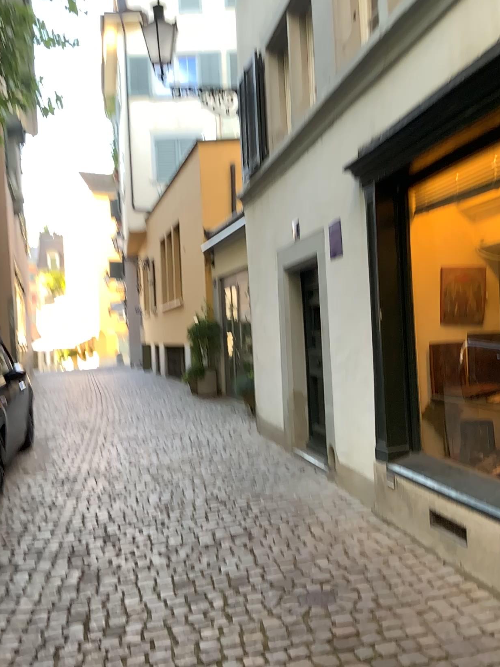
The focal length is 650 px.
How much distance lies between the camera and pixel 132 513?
4584 millimetres

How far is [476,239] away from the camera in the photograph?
4131 millimetres

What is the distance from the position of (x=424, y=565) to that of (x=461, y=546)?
0.68 ft

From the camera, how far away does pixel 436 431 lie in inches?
168

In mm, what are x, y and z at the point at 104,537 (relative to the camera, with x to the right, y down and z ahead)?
(-911, 1284, 4090)

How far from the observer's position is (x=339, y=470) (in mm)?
4936

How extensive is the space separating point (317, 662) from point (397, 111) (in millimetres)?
2916

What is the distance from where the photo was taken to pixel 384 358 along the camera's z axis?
4.26 meters

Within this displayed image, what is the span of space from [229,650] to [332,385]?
2611 mm

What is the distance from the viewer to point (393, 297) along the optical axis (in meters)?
4.19

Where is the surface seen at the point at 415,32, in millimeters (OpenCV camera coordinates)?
(901, -1639, 3515)

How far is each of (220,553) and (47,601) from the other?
959 millimetres

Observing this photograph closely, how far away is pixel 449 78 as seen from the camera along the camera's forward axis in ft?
10.1

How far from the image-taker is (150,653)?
2617 mm

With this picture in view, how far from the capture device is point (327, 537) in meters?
3.80

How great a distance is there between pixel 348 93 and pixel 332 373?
2008 millimetres

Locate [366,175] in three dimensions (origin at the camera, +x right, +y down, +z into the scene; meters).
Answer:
(0.75, -1.01, 4.14)

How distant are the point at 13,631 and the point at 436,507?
218 cm
